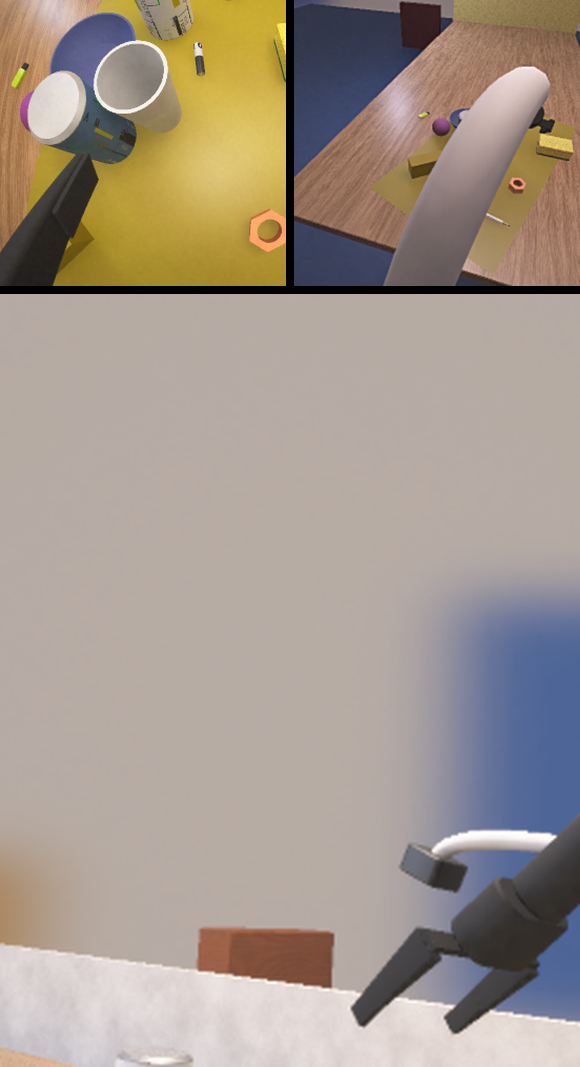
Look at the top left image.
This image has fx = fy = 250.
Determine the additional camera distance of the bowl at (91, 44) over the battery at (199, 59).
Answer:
6.7 centimetres
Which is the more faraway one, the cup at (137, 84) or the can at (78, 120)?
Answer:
the cup
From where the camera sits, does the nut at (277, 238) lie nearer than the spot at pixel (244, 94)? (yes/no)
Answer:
yes
